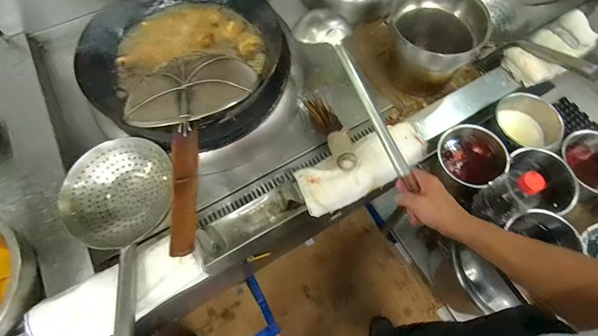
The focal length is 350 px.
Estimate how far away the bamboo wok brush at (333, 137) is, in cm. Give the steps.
Opposite edges: (309, 96), (353, 168)
Real span across the line of sight ≈ 21.4 cm
Span in the image = √((353 - 309)² + (168 - 96)²) = 84 px
Depth = focal length × real span / span in the image = 350 × 21.4 / 84 = 89.2 cm
